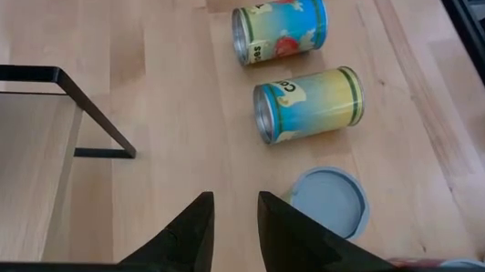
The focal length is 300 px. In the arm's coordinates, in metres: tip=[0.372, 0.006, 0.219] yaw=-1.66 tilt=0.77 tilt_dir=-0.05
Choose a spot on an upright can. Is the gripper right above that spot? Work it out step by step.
Upright can: pixel (327, 201)
Going straight down, the gripper lands at: (225, 255)
Error right in the picture ≈ 0.086 m
Error up in the picture ≈ 0.036 m
Picture right, in the arm's axes = (cos(yaw), sin(yaw)) = (cos(-1.66), sin(-1.66)) = (-0.089, -0.996)
Picture up, in the arm's axes = (-sin(yaw), cos(yaw)) = (0.996, -0.089)
Move = error right × picture right + error up × picture up = 0.086 × (-0.089, -0.996) + 0.036 × (0.996, -0.089) = (0.028, -0.089) m
Target = tip + move = (0.372, 0.006) + (0.028, -0.089) = (0.400, -0.083) m
Distance to move = √(0.028² + (-0.089)²) = 0.093 m
Lined up (within 0.02 m)? 0.093 ≥ 0.02, so no
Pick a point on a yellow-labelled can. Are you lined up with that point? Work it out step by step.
Yellow-labelled can: pixel (308, 103)
Going straight down, the gripper lands at: (225, 255)
Error right in the picture ≈ 0.087 m
Error up in the picture ≈ 0.139 m
Picture right, in the arm's axes = (cos(yaw), sin(yaw)) = (cos(-1.66), sin(-1.66)) = (-0.089, -0.996)
Picture up, in the arm's axes = (-sin(yaw), cos(yaw)) = (0.996, -0.089)
Move = error right × picture right + error up × picture up = 0.087 × (-0.089, -0.996) + 0.139 × (0.996, -0.089) = (0.131, -0.099) m
Target = tip + move = (0.372, 0.006) + (0.131, -0.099) = (0.503, -0.093) m
Distance to move = √(0.131² + (-0.099)²) = 0.164 m
Lined up (within 0.02 m)? 0.164 ≥ 0.02, so no
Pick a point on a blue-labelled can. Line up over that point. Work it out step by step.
Blue-labelled can: pixel (279, 29)
Going straight down, the gripper lands at: (225, 255)
Error right in the picture ≈ 0.067 m
Error up in the picture ≈ 0.238 m
Picture right, in the arm's axes = (cos(yaw), sin(yaw)) = (cos(-1.66), sin(-1.66)) = (-0.089, -0.996)
Picture up, in the arm's axes = (-sin(yaw), cos(yaw)) = (0.996, -0.089)
Move = error right × picture right + error up × picture up = 0.067 × (-0.089, -0.996) + 0.238 × (0.996, -0.089) = (0.231, -0.088) m
Target = tip + move = (0.372, 0.006) + (0.231, -0.088) = (0.603, -0.082) m
Distance to move = √(0.231² + (-0.088)²) = 0.247 m
Lined up before the move (within 0.02 m)? 0.247 ≥ 0.02, so no
